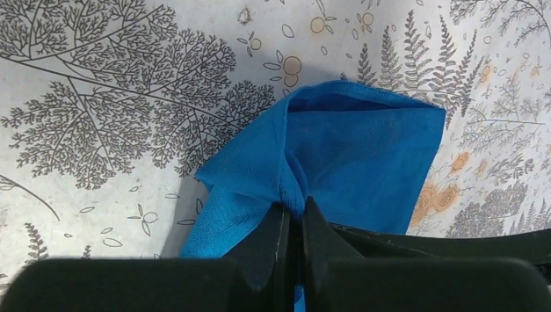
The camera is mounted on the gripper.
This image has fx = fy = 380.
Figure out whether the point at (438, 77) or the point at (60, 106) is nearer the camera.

the point at (60, 106)

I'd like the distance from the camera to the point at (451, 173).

12.9 in

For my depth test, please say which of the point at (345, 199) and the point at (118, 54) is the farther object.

the point at (345, 199)

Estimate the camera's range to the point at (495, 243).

6.4 in

